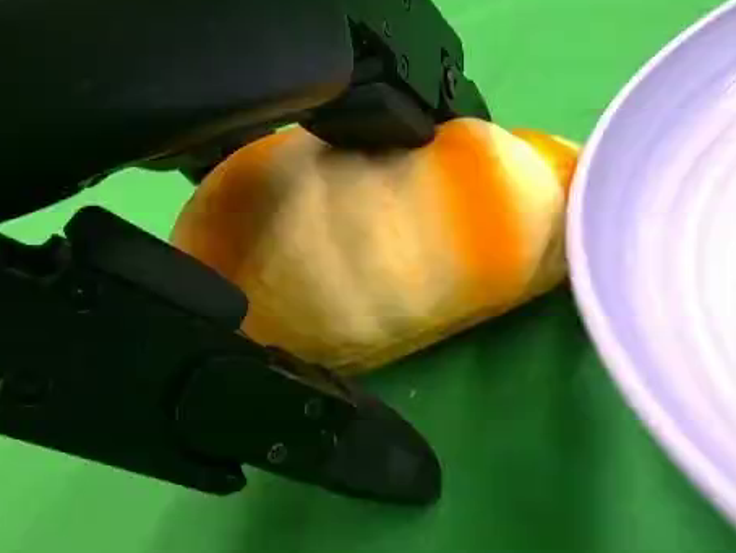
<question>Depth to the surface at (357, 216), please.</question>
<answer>Approximately 0.129 m.</answer>
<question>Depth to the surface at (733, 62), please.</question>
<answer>Approximately 0.156 m.</answer>
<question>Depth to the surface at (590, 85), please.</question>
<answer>Approximately 0.215 m.</answer>
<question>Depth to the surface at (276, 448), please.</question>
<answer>Approximately 0.095 m.</answer>
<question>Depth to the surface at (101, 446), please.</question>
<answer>Approximately 0.084 m.</answer>
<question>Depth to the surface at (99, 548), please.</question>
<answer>Approximately 0.151 m.</answer>
